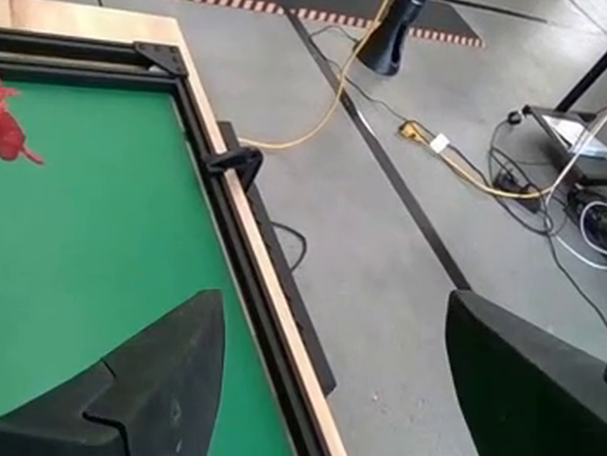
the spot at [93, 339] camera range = 474 mm
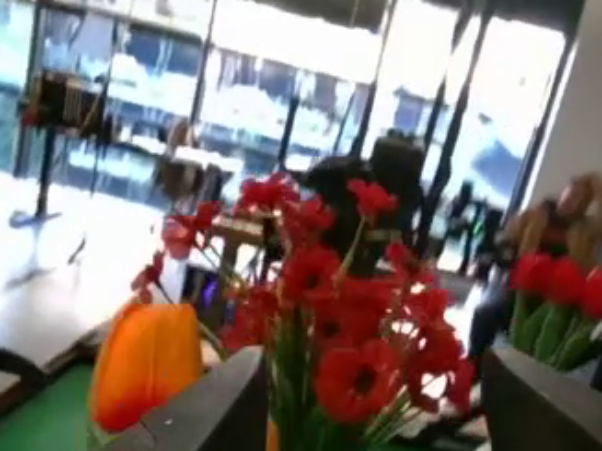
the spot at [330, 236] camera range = 374 mm
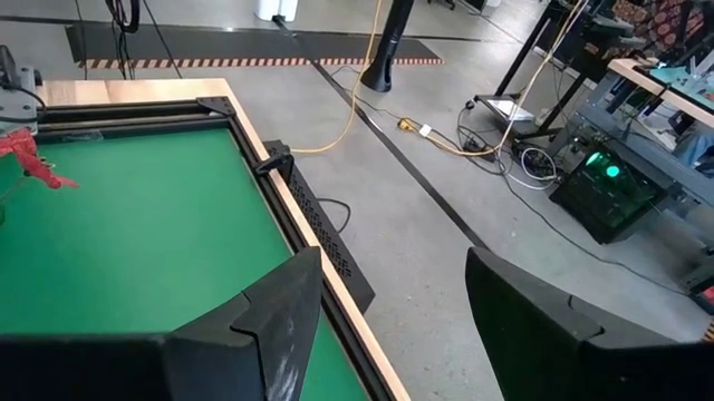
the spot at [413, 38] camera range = 4435 mm
